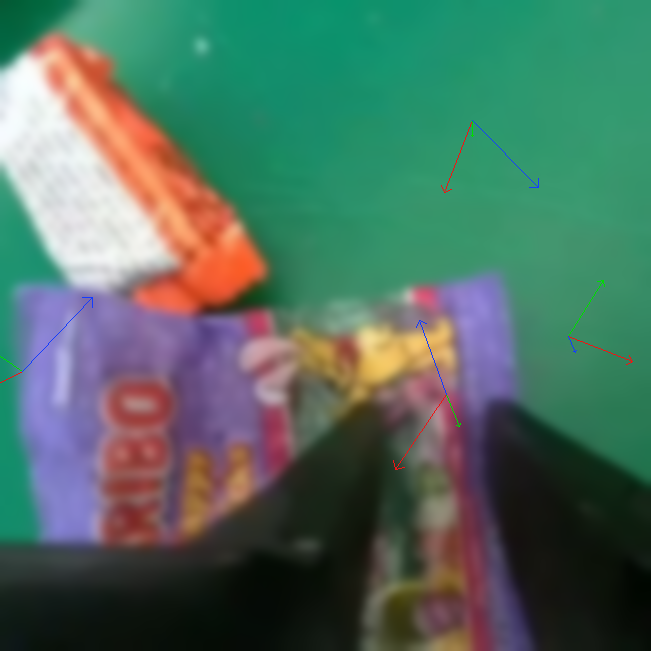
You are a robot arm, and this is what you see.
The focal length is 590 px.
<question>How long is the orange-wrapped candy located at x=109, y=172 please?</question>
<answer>53 millimetres.</answer>
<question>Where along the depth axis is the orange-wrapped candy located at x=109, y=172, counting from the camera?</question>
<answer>97 millimetres.</answer>
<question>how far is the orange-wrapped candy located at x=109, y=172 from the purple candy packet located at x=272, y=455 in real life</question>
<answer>55 millimetres.</answer>
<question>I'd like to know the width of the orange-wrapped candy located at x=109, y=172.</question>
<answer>28 millimetres.</answer>
